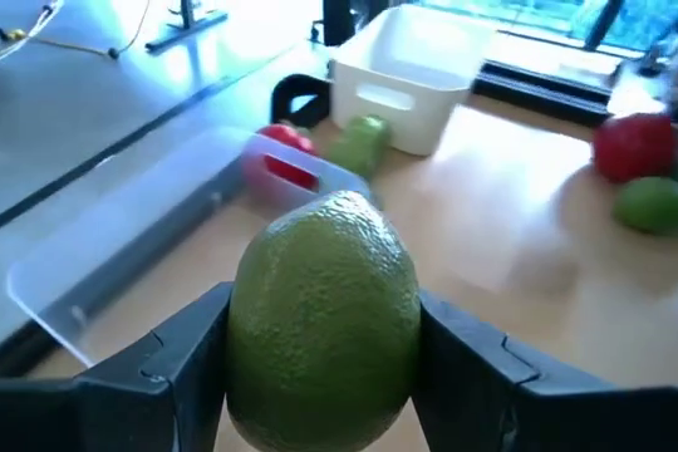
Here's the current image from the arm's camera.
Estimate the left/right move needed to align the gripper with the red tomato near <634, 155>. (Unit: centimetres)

Just about 32 centimetres to the right.

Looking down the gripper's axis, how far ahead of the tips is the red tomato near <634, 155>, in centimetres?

About 29 centimetres along the axis.

